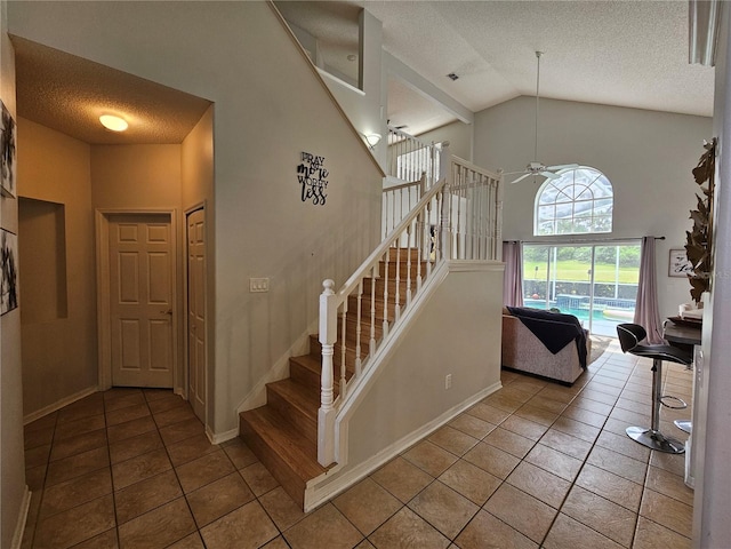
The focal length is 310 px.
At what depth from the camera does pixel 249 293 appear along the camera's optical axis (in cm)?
259

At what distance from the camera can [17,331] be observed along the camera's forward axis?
1802 millimetres

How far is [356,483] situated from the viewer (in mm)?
2086

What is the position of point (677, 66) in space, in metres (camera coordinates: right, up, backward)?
(4.29, 2.85, -4.29)

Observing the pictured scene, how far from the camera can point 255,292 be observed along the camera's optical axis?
262cm

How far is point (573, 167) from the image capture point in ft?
17.1

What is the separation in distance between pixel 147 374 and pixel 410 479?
9.90 feet

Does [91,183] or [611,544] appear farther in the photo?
[91,183]

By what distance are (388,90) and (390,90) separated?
29 millimetres

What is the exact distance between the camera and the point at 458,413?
3.02 metres

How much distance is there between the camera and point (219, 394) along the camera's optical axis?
2473 millimetres

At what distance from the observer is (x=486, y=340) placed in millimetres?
3359

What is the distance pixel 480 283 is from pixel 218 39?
307 cm

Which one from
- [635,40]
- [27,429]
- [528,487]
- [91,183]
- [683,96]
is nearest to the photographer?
[528,487]

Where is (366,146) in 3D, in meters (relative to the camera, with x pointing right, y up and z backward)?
(0.01, 1.37, -3.36)

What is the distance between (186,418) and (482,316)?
119 inches

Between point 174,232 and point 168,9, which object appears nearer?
point 168,9

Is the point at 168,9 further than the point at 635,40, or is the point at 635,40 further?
the point at 635,40

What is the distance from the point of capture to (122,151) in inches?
127

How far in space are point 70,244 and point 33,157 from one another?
82cm

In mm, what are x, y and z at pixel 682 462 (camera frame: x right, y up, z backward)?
(2377, -1409, -2340)

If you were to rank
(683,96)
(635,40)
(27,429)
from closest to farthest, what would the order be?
(27,429), (635,40), (683,96)

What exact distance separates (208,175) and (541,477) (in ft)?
10.9
